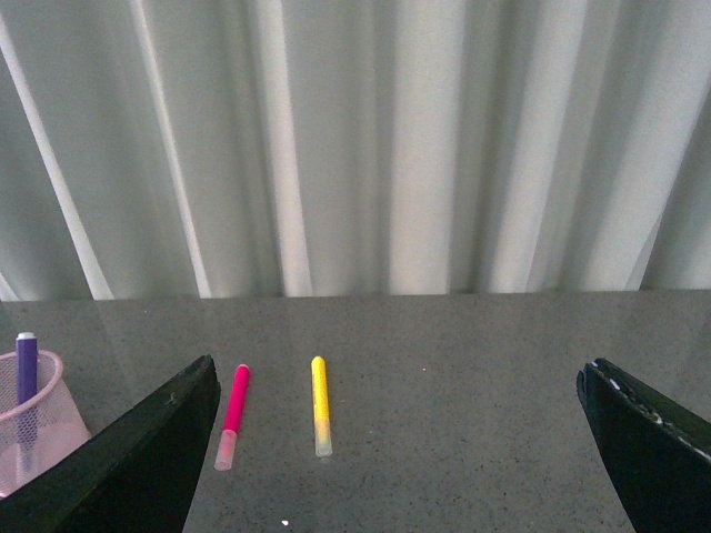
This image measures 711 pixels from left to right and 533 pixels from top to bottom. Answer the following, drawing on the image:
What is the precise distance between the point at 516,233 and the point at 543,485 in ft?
1.123

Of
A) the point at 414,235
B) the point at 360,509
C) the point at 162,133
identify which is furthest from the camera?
the point at 414,235

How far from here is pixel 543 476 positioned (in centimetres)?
39.0

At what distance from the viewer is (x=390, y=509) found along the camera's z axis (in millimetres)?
368

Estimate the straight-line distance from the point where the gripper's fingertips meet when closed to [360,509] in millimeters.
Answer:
321

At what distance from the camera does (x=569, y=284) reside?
69.8 centimetres

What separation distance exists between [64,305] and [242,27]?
1.547 ft

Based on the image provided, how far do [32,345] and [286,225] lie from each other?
330 millimetres

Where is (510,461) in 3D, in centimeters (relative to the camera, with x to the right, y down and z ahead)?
(14.2, 17.5, 40.6)

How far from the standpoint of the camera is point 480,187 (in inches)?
24.58

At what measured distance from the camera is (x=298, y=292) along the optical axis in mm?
675

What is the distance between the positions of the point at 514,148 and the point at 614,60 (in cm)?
15.2

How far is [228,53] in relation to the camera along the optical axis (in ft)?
1.757

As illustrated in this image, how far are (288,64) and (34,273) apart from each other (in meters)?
0.499

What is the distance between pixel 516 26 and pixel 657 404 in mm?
546

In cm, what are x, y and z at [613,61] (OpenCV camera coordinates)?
(31.4, -25.7, 53.4)

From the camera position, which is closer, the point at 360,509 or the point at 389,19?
the point at 360,509

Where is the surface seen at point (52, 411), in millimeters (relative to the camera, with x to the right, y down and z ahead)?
(-249, 115, 360)

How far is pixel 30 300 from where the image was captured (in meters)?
0.670

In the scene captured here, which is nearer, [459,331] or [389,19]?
[389,19]

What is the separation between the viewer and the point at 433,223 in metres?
0.617

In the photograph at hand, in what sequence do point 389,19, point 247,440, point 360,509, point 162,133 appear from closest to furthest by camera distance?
1. point 360,509
2. point 247,440
3. point 389,19
4. point 162,133

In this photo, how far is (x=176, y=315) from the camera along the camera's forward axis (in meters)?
0.626

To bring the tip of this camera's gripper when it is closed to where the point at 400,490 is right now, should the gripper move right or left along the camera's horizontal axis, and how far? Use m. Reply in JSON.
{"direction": "right", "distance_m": 0.031}

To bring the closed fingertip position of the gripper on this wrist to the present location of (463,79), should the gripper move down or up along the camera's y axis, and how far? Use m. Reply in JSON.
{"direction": "up", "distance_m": 0.250}

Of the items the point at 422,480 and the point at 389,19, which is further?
the point at 389,19

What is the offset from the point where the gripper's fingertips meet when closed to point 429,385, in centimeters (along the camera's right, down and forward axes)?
(7.4, 10.5, 39.4)
